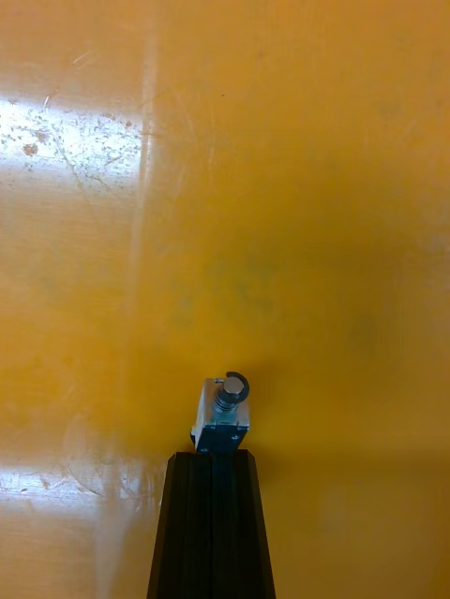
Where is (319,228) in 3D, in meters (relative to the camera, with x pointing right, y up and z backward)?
(0.026, 0.015, -0.091)

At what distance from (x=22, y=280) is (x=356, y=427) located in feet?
0.32

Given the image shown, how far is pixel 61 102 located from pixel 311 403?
0.322 ft

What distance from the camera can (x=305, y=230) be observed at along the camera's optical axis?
91mm

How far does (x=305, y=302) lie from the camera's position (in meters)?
0.09

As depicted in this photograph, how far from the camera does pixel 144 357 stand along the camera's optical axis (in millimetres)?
97

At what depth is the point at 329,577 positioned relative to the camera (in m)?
0.11

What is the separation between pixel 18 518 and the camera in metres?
0.10

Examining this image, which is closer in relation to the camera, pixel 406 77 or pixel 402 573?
pixel 406 77

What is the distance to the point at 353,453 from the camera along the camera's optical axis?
0.332ft

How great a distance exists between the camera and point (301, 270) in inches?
3.65

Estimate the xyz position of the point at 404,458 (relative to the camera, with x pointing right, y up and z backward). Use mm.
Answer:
(52, -47, -101)

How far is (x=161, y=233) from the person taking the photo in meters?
0.09

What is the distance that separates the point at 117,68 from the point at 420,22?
7.0 cm

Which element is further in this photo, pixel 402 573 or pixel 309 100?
pixel 402 573

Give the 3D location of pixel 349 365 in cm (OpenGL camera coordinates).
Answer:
(3.5, -2.0, -9.7)

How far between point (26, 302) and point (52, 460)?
4.5 cm

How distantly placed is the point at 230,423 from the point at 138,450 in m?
0.03

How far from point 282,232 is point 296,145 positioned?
0.069 feet

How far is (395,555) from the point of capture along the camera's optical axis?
0.11 meters
